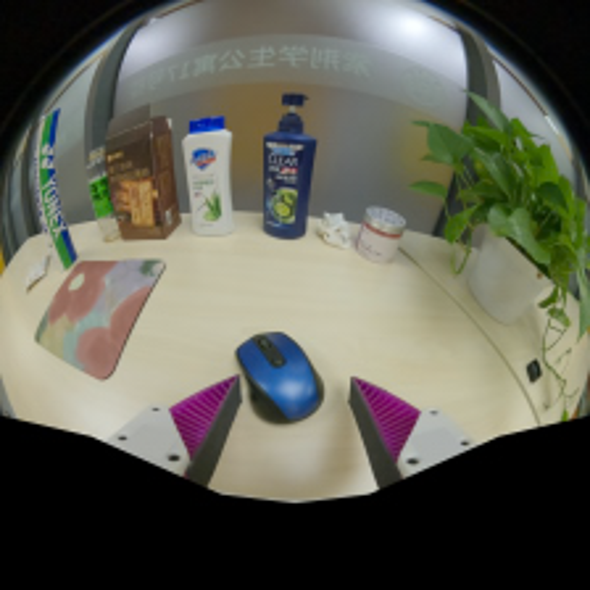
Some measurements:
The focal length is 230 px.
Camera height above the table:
0.203m.
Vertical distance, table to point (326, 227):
0.025m.
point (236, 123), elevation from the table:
0.183m.
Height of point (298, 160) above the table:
0.136m.
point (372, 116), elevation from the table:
0.231m.
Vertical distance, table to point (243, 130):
0.165m.
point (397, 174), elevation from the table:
0.104m.
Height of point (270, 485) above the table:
0.000m.
